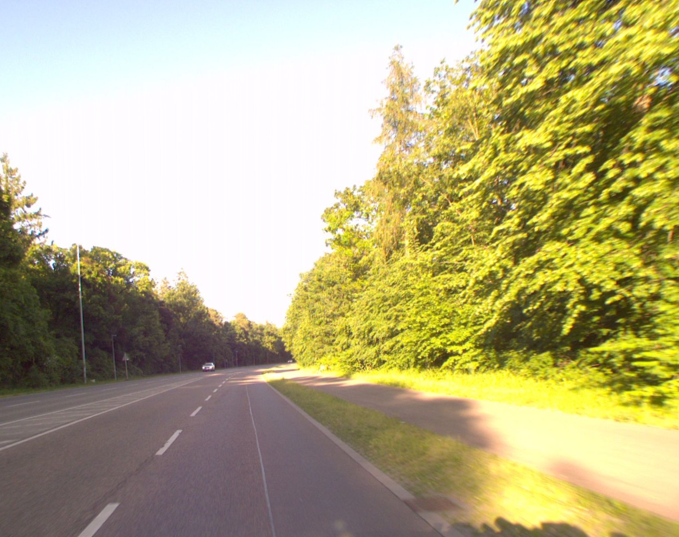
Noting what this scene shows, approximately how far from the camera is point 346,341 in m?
45.1

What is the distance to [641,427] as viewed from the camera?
9856 mm

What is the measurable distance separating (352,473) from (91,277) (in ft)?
158

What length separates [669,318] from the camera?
13.7m

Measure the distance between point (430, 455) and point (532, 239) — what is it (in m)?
10.6

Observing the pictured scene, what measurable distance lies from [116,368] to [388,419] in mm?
53165

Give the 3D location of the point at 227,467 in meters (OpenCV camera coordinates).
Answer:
(-1.61, 2.85, 6.59)

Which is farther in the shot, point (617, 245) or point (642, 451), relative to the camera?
point (617, 245)

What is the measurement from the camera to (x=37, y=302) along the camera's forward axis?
41467mm

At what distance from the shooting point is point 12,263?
90.9 feet

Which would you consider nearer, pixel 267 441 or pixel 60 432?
pixel 267 441

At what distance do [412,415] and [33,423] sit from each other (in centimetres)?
1039

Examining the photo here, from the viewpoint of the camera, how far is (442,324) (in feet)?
78.4

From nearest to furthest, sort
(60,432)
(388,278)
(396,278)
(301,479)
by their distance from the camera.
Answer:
(301,479) < (60,432) < (396,278) < (388,278)

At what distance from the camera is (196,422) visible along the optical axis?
11.7 meters

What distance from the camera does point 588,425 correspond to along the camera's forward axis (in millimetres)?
10337

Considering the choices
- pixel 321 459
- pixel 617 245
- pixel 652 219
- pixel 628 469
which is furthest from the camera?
pixel 617 245

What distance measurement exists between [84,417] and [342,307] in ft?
121

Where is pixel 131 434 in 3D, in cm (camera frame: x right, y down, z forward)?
(-458, 355, 963)

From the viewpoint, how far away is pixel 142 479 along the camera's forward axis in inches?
223

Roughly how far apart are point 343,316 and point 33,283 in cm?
3235

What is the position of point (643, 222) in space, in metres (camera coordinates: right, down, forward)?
(5.90, -0.76, 11.67)
